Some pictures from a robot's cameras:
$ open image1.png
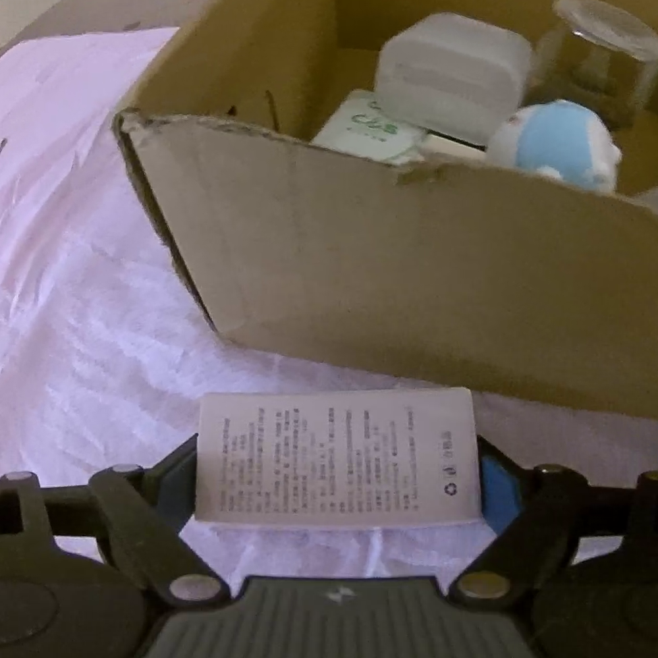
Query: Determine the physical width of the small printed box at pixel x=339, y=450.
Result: 1.4 inches.
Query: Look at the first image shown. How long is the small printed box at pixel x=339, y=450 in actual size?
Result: 2.9 inches.
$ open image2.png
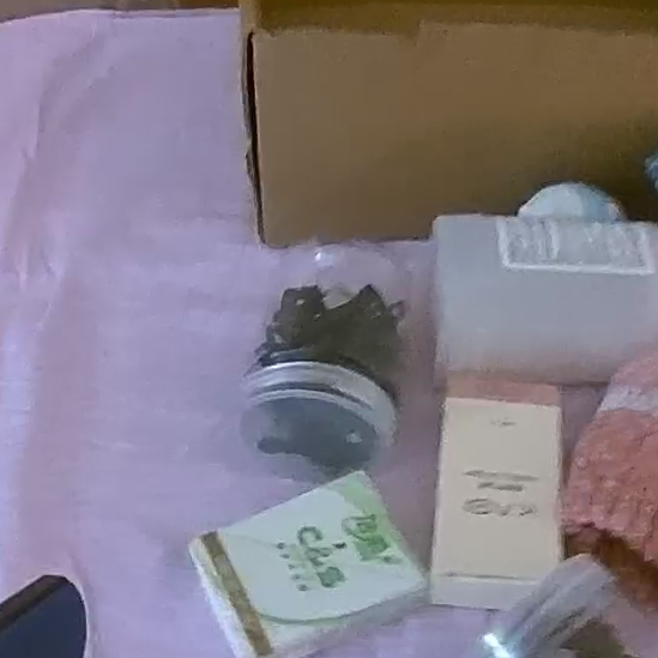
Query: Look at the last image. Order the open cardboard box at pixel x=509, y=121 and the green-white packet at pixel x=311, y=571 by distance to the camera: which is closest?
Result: The green-white packet.
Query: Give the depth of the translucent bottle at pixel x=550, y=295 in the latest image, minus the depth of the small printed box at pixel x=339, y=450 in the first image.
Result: 6.2 inches.
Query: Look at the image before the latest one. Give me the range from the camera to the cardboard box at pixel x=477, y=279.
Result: 3.8 inches.
